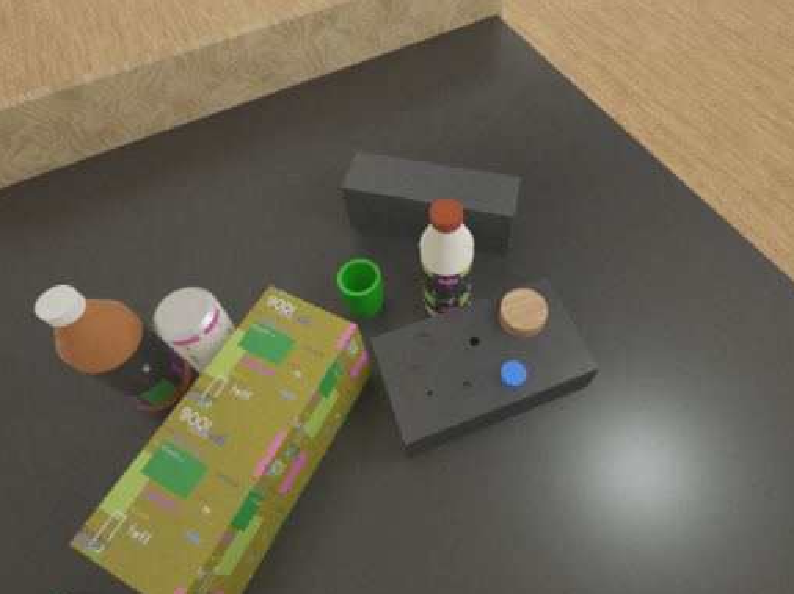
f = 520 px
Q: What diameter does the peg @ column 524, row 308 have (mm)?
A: 47
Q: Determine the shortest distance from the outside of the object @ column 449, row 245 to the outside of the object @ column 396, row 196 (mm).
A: 49
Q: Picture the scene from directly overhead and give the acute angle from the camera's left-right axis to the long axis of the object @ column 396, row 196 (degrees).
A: 15
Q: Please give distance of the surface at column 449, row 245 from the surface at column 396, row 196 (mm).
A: 136
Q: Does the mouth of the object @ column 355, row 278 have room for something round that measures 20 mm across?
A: yep
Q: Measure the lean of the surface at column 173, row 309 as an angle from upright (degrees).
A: 90
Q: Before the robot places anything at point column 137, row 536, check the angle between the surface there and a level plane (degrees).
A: 0
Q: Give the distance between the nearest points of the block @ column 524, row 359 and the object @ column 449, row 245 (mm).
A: 12
